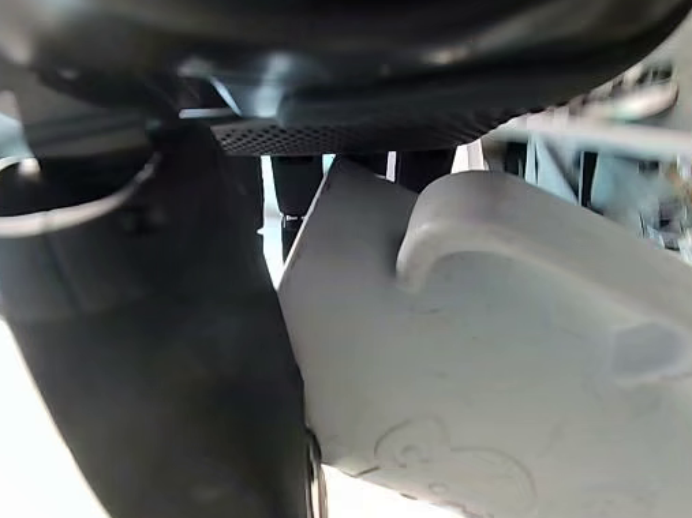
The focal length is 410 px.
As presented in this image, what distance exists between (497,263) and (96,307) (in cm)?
6.3

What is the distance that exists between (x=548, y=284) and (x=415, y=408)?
0.032 metres

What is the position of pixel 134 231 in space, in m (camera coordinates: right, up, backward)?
(-0.027, 0.004, -0.051)

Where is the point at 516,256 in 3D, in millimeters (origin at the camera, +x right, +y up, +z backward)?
(29, 0, -71)

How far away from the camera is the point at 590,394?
0.079 m

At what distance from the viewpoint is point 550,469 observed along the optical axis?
8.0 centimetres

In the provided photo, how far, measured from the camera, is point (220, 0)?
0.135 feet

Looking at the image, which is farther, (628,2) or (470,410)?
(470,410)

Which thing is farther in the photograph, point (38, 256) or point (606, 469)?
point (606, 469)

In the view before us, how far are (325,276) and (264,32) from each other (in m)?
0.043

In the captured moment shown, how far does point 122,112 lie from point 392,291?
0.052m

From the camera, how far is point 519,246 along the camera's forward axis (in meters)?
0.071

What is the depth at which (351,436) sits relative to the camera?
0.248ft

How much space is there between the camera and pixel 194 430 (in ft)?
0.197

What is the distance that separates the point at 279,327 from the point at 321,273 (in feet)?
0.049

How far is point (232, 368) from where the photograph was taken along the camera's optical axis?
0.204 ft

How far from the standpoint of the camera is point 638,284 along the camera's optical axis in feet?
0.240

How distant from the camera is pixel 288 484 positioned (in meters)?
0.064

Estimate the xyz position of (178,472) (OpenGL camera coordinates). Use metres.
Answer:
(-0.025, -0.032, -0.060)

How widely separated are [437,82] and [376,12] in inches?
0.42

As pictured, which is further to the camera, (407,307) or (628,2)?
(407,307)
